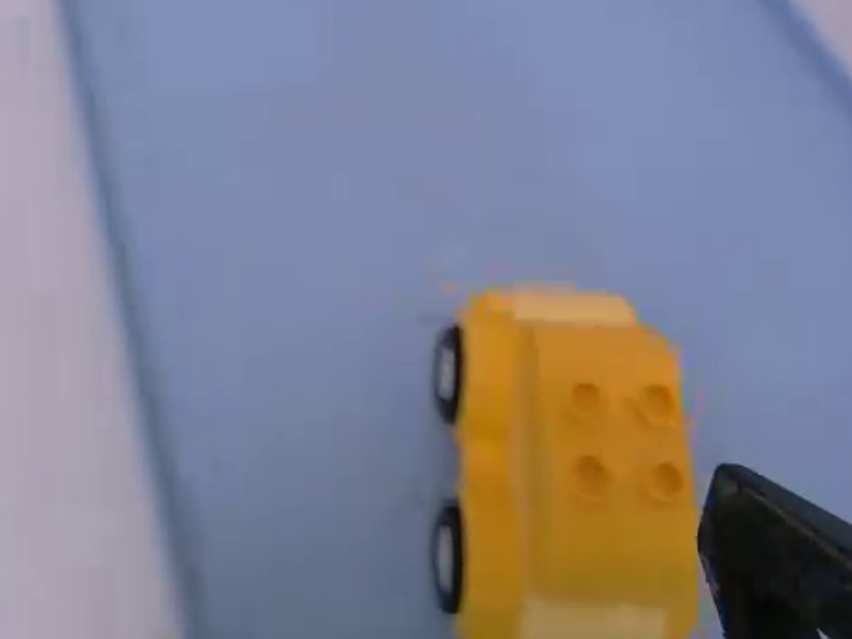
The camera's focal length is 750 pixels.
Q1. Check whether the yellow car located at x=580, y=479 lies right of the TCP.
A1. yep

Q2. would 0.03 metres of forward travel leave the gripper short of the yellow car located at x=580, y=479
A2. yep

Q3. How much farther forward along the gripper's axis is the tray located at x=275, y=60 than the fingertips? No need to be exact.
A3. Approximately 21 centimetres.

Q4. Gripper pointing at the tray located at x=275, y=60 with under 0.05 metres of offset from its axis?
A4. yep

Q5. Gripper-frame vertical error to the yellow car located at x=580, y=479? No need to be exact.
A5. Down 4 centimetres.

